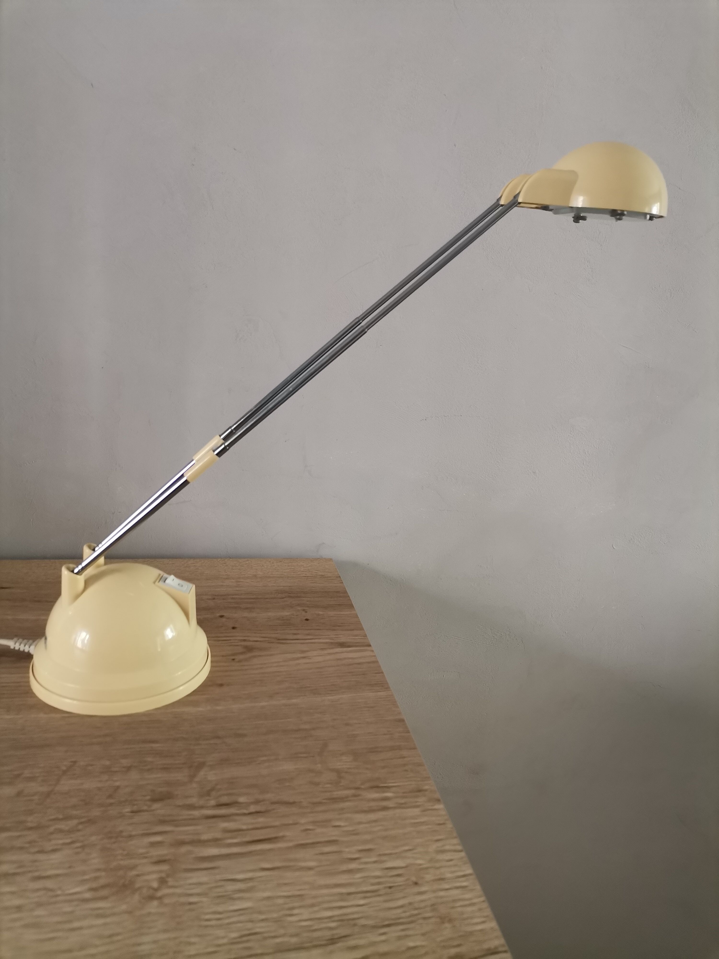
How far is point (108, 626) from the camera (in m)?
0.47
